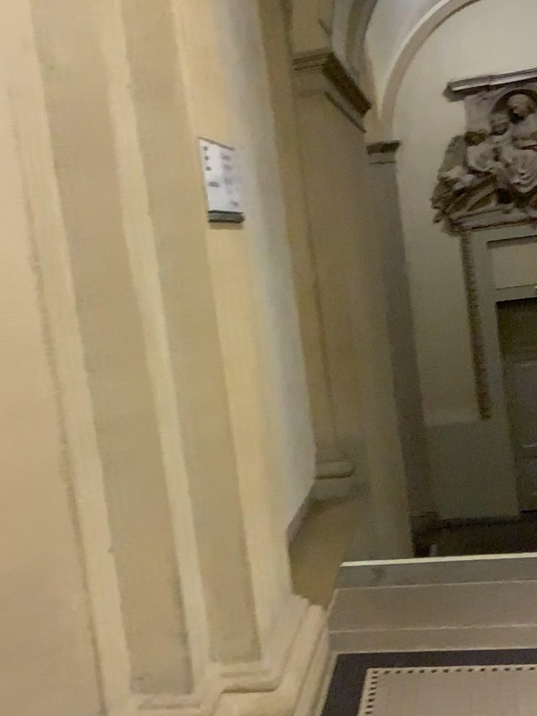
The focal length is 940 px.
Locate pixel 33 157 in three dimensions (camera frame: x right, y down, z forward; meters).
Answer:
(-0.60, -0.52, 2.40)

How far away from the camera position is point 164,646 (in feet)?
8.83

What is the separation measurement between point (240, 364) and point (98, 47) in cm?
102

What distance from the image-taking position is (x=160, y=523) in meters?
2.63

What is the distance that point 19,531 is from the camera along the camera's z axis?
2.46m

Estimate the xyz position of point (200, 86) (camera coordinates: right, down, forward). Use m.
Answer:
(-0.21, -0.85, 2.91)

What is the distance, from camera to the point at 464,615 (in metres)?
3.56

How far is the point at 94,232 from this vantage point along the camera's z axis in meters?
2.53

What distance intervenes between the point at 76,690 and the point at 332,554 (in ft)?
7.68

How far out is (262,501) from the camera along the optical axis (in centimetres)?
311

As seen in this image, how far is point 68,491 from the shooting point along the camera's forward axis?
2.44m

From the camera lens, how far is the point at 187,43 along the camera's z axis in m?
2.82

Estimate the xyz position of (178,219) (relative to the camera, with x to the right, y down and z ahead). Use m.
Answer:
(-0.26, -0.40, 2.72)

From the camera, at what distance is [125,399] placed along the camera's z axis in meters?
2.57
